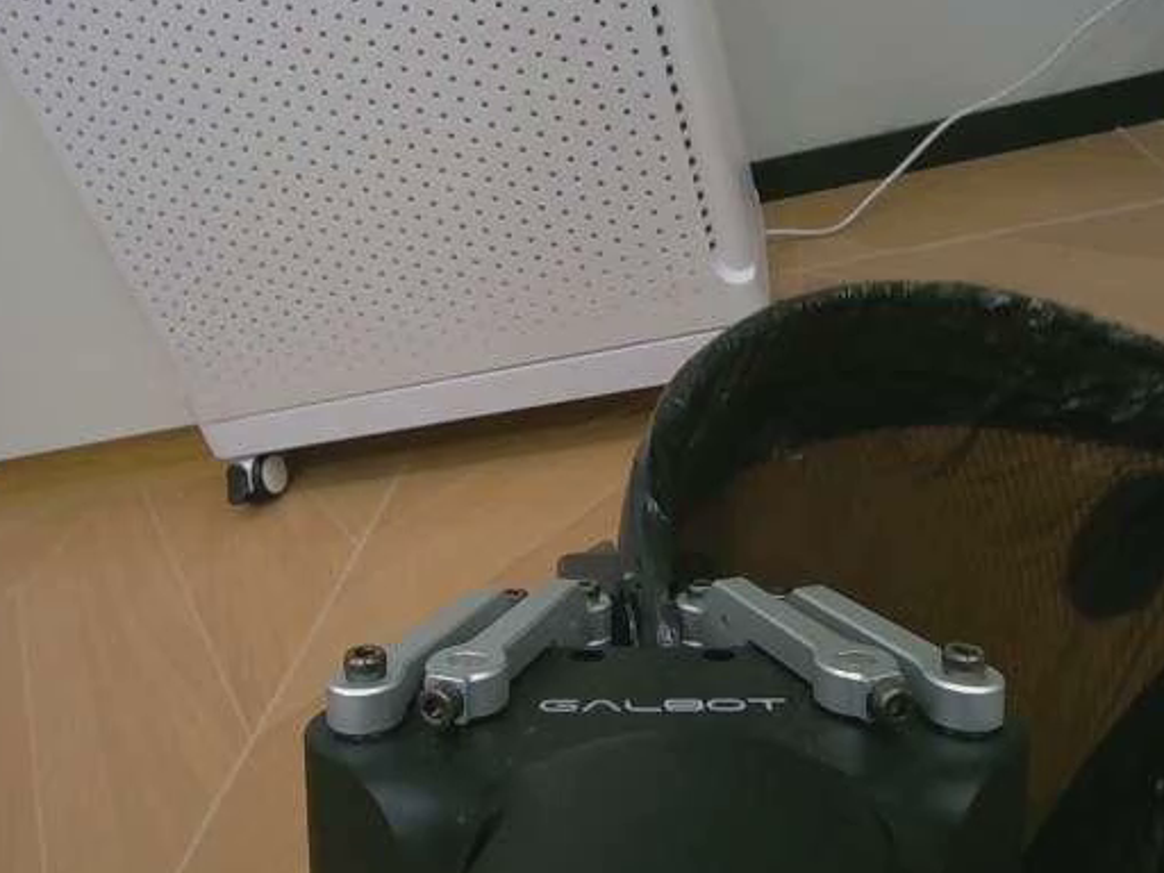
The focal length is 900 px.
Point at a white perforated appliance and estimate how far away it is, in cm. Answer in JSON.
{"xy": [369, 73], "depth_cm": 67.3}
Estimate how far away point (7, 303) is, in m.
0.896
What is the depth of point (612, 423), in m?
0.860
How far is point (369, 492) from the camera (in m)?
0.880
